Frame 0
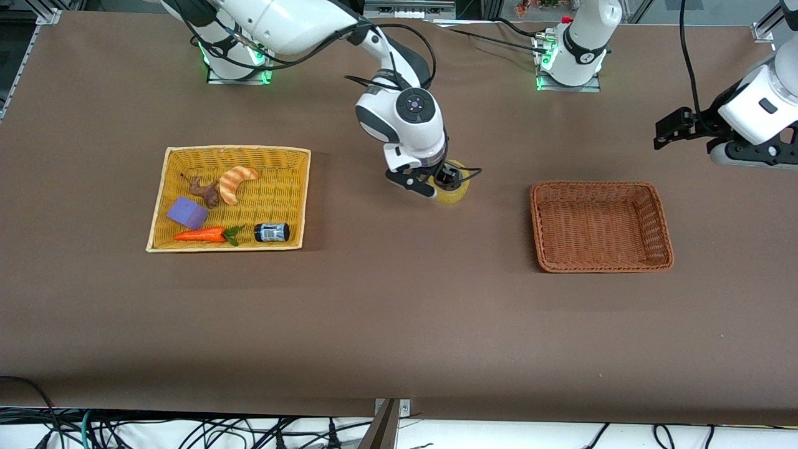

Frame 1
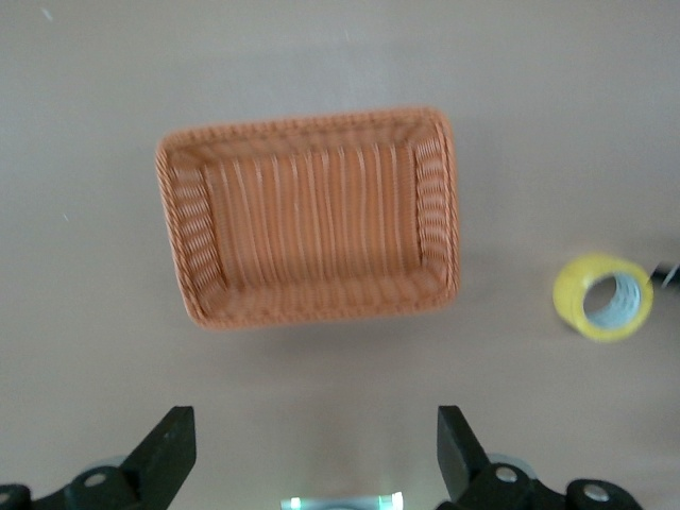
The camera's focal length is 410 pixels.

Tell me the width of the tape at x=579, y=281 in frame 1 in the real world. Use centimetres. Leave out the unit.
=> 12.7
